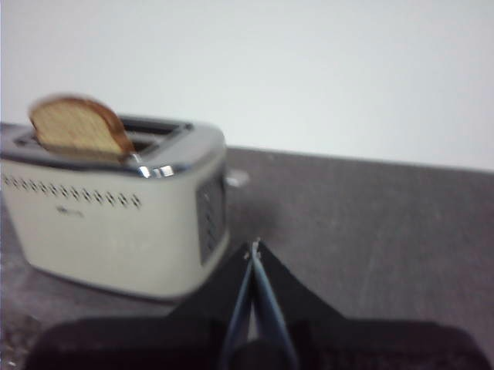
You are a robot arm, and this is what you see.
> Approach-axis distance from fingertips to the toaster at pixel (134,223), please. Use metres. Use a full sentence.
The along-axis distance from the fingertips to the toaster at pixel (134,223) works out to 0.200 m.
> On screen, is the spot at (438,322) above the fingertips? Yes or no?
No.
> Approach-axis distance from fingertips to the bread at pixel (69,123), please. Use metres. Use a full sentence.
The along-axis distance from the fingertips to the bread at pixel (69,123) works out to 0.241 m.
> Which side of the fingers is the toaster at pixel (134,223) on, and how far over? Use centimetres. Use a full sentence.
The lateral move that lines the hand up with the toaster at pixel (134,223) is 11.7 cm left.
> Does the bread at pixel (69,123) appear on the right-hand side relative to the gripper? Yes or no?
No.
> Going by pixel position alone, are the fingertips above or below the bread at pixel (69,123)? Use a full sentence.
In the picture, the fingertips are below the bread at pixel (69,123).
